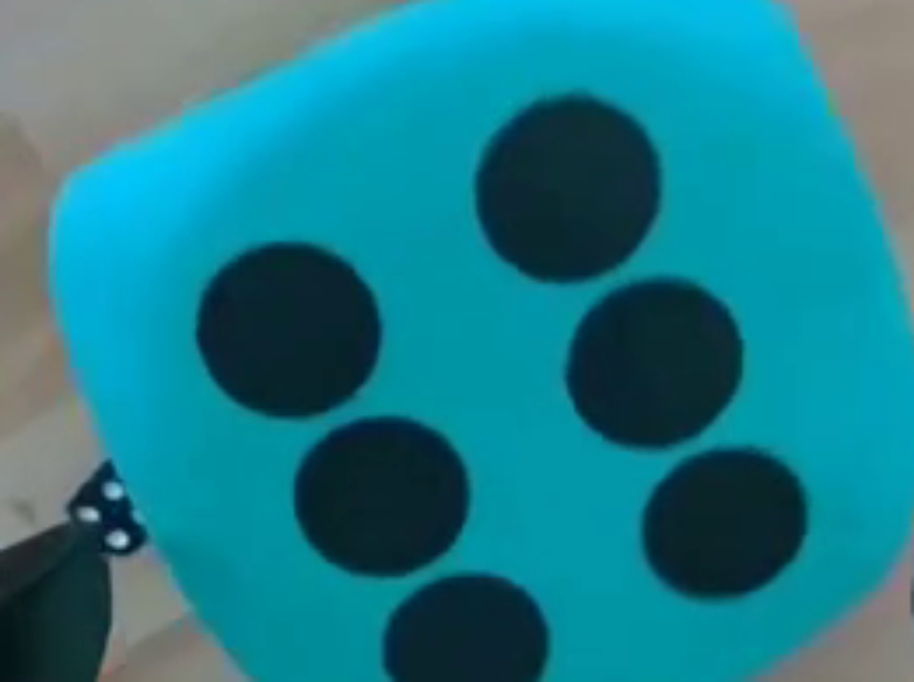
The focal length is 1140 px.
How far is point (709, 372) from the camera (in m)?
0.109
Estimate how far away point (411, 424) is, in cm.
11.1
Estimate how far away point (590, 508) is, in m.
0.114
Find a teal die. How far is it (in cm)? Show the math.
Position in the image: (481, 295)
Edge pixels: (162, 548), (869, 195)
Size in pixels = √((869 − 162)² + (548 − 195)²) = 790 px
Physical size ≈ 7.6 cm
Distance from the camera = focal length × physical size ÷ size in pixels = 1140 × 7.6 ÷ 790 = 11.0 cm
